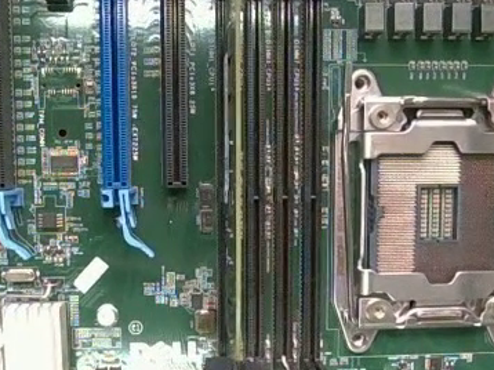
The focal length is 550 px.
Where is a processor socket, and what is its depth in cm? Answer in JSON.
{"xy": [435, 173], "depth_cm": 19.7}
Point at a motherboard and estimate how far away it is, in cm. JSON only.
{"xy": [217, 116], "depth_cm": 19.4}
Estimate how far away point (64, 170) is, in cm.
19.3
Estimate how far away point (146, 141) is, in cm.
19.4
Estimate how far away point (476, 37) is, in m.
0.20
